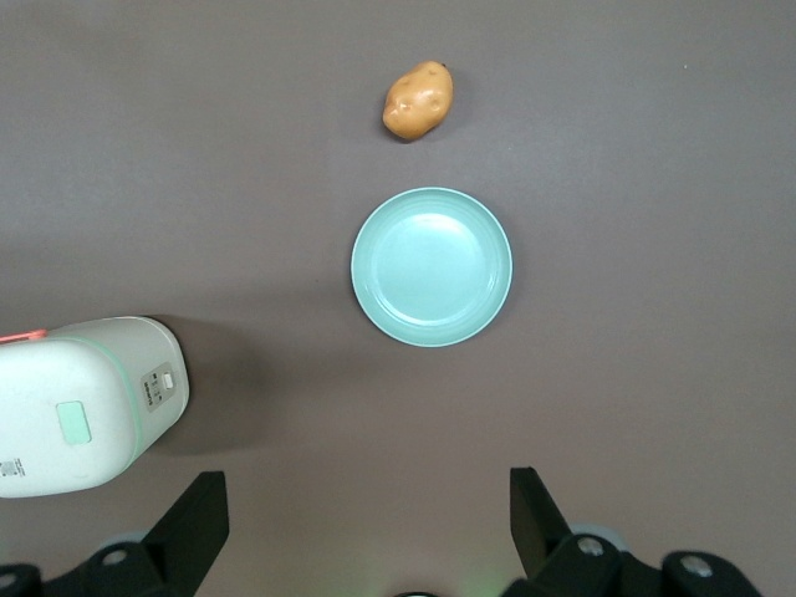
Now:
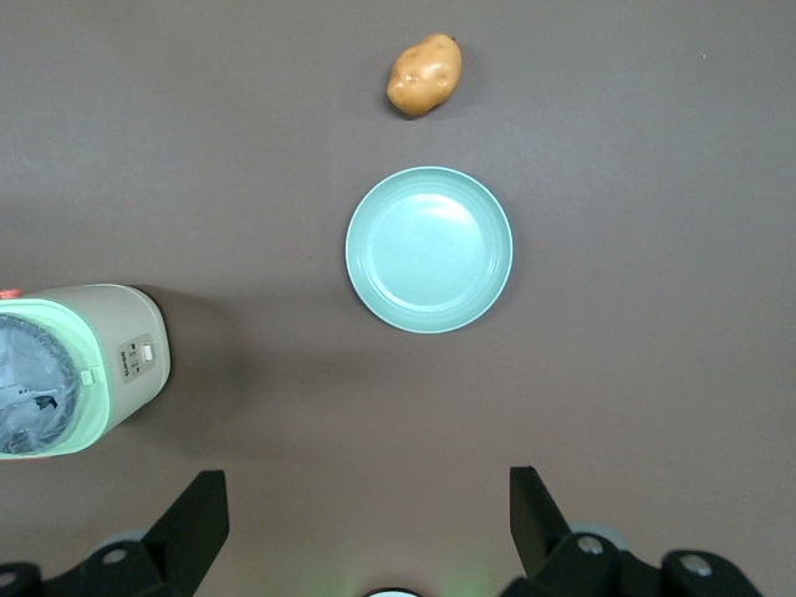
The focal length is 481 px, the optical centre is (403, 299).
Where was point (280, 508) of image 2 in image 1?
[301, 520]
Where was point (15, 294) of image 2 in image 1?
[41, 333]
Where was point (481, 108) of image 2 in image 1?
[474, 128]
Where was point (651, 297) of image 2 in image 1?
[647, 300]
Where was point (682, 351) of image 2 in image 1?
[680, 350]
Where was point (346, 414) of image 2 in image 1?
[360, 428]
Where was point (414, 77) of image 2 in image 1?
[408, 105]
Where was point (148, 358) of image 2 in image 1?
[169, 386]
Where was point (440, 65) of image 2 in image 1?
[433, 91]
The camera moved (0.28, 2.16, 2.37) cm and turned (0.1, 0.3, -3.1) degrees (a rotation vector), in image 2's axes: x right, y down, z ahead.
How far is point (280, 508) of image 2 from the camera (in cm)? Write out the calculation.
Same point in image 1: (301, 520)
Lens distortion: small
Corrected for the turn = (301, 520) rotated by (-0.1, -0.3, 3.1) degrees = (286, 515)
Shift in y = 515 − 508 = 7 px, too small to triangulate
Depth by eye ≈ 65.8 cm
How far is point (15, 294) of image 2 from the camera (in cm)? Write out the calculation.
Same point in image 1: (41, 333)
Lens distortion: small
Corrected for the turn = (41, 333) rotated by (-0.1, -0.3, 3.1) degrees = (36, 314)
Shift in x = 36 − 15 = 21 px
Pixels from centre = 36 − 403 = -367 px
Depth = (focal length × move right − pixels from centre × move ahead) ÷ shift = (481 × 0.28 − (-367) × 2.37) ÷ 21 = (134.68 − (-869.79)) ÷ 21 = 1004.47 ÷ 21 = 47.8 cm
